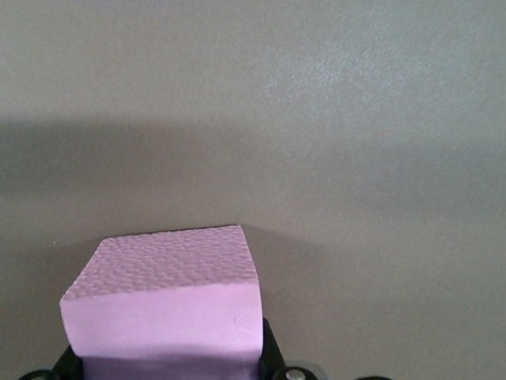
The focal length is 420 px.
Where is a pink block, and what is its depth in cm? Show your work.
Pixel: (163, 306)
Edge pixels: (73, 348), (261, 329)
Size in pixels = √((261 − 73)² + (348 − 329)²) = 189 px
Physical size ≈ 5.8 cm
Distance from the camera = focal length × physical size / size in pixels = 420 × 5.8 / 189 = 12.9 cm
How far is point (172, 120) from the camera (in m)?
0.173
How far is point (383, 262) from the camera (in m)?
0.183
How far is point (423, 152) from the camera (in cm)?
17.5
